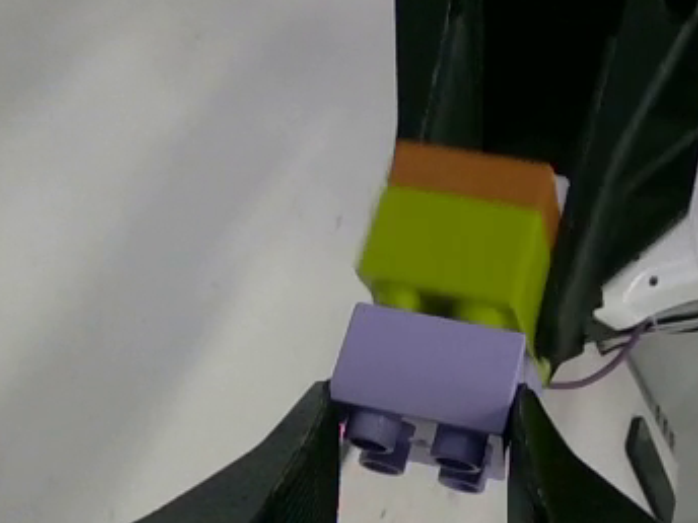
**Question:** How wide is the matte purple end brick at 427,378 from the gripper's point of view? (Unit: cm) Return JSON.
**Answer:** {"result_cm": 1.8}

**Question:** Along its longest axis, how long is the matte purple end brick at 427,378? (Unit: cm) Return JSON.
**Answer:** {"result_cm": 3.1}

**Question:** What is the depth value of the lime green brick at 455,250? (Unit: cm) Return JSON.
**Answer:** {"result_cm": 15.0}

